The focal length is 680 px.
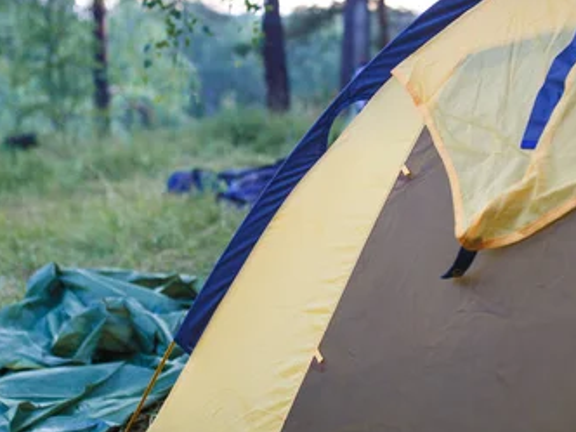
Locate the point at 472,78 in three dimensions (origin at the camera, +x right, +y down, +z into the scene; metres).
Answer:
(0.47, -0.35, 1.73)

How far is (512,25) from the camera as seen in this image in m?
1.73

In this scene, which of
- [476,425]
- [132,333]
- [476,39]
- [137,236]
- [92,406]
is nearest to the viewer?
[476,425]

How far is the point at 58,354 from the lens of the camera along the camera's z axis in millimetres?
3134

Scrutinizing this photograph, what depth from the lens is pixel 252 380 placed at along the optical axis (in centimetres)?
192

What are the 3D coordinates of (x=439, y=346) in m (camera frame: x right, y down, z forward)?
(0.36, 0.31, 1.57)

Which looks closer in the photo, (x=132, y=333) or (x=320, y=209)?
(x=320, y=209)

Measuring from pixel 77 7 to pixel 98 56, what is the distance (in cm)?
101

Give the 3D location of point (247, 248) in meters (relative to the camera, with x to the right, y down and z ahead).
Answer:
(-0.13, 0.10, 2.14)

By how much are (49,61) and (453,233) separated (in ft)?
32.9

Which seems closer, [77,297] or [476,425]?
[476,425]

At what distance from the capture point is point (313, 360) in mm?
1812

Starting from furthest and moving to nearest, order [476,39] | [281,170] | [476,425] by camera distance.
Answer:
[281,170] > [476,39] > [476,425]

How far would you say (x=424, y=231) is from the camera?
5.56 ft

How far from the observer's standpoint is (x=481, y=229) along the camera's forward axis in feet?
4.95

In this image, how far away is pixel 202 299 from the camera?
217 cm

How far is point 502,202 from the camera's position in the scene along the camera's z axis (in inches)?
58.2

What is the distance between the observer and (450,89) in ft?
5.77

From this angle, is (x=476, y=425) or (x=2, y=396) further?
(x=2, y=396)

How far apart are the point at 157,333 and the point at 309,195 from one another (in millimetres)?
1405

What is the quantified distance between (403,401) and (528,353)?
0.34 metres

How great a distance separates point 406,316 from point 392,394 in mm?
194

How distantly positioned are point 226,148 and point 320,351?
320 inches
